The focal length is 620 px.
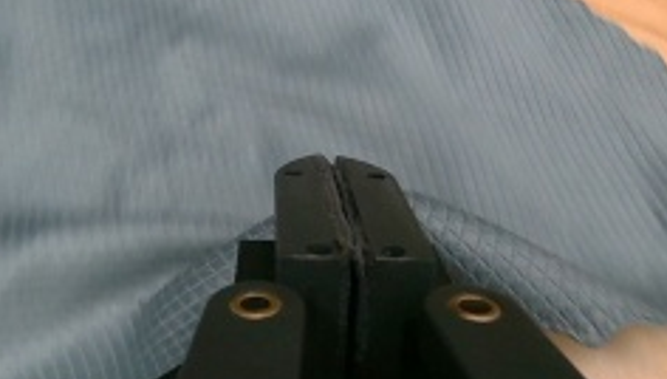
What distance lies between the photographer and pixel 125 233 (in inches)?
5.85

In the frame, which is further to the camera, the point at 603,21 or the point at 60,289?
the point at 603,21

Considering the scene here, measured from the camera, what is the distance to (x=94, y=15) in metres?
0.18

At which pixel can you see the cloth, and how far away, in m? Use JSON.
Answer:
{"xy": [105, 63], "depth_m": 0.170}

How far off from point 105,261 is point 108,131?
0.04m

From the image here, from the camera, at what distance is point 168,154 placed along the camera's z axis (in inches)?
6.28

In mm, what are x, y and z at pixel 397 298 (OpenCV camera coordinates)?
(8, 14, 79)

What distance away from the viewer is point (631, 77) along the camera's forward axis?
0.608ft

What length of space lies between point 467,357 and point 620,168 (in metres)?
0.13

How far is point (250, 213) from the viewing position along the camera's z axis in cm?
15.4

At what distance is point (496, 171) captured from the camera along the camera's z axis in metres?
0.17

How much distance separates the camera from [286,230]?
0.08 m

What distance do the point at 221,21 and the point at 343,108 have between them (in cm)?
4.6

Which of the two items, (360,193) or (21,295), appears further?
(21,295)

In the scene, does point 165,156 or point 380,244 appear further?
point 165,156

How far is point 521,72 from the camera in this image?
0.18 metres

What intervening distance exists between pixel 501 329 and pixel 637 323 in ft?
0.32

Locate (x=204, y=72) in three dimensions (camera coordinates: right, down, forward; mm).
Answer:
(-37, -33, 172)
